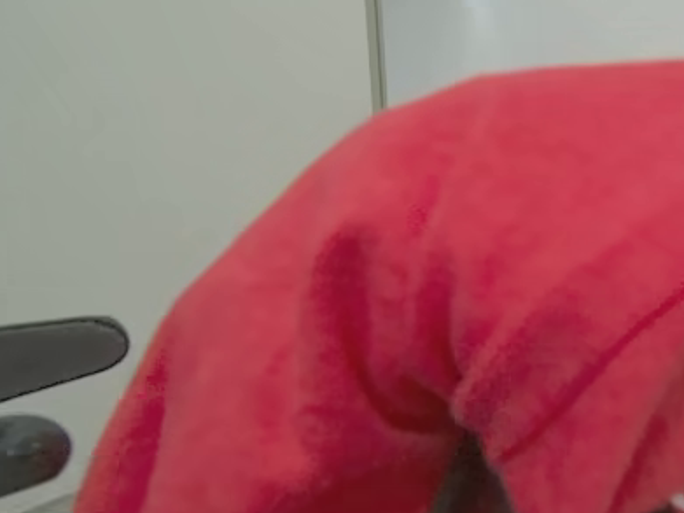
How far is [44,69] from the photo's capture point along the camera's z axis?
0.74m

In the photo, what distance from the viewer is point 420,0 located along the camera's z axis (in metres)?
0.93

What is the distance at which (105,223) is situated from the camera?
78.9 cm

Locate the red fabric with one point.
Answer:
[569, 267]

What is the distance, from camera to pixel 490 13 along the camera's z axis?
103.3cm

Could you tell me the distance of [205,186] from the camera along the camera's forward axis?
2.671 ft

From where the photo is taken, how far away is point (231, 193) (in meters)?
0.82

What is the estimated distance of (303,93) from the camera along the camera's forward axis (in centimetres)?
82.6

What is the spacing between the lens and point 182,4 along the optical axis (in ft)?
2.54
